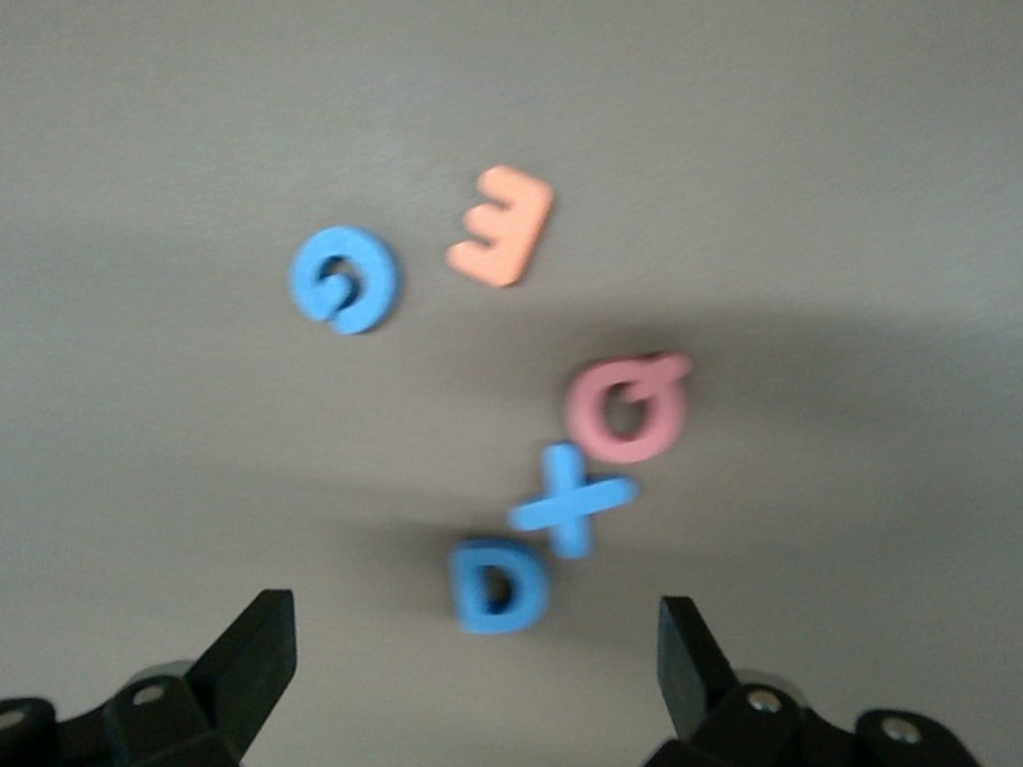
Prompt: From the camera, how far is the small blue letter at (485,615)? No need to be exact.
Response: 206 mm

Prompt: the small blue letter at (485,615), width
No need to be exact.
Response: 31 mm

